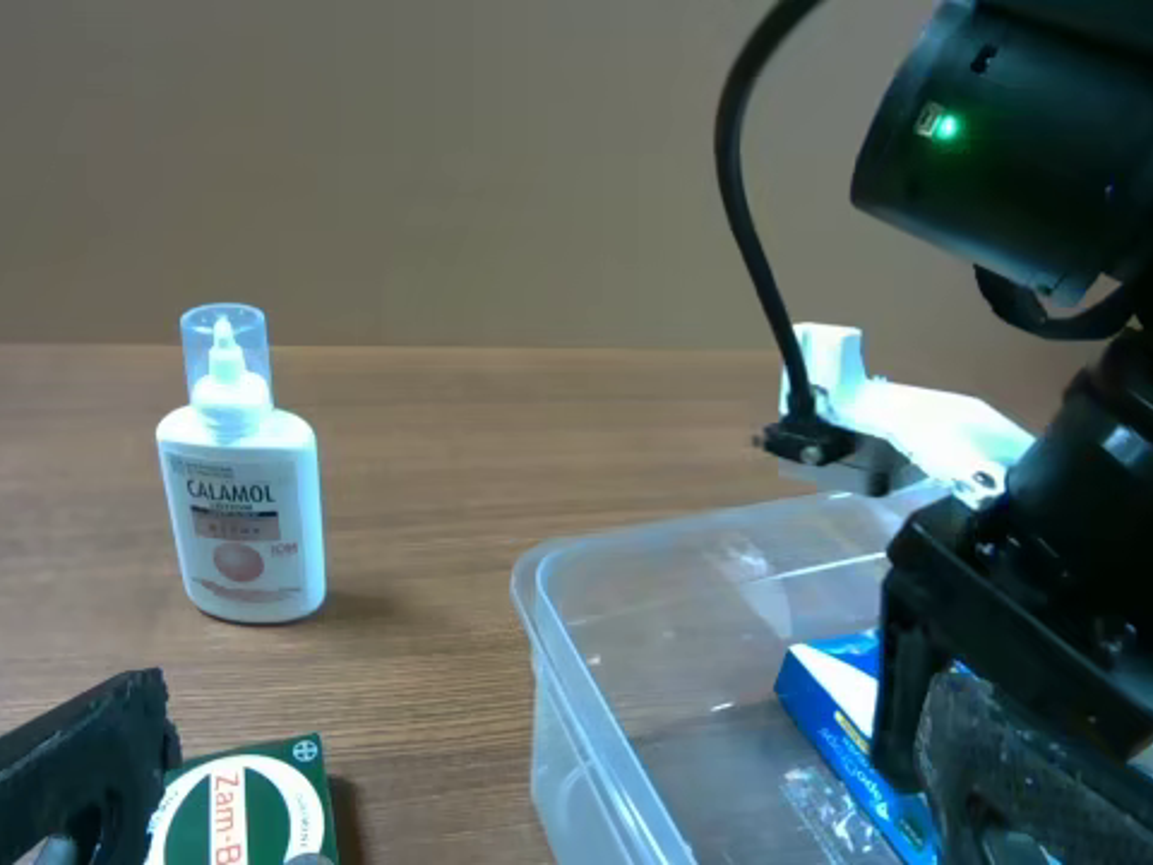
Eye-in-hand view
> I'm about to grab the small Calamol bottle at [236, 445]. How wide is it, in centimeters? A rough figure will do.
6 cm
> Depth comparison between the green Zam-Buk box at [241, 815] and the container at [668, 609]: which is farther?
the container
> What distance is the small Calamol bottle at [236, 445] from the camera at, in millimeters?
294 mm
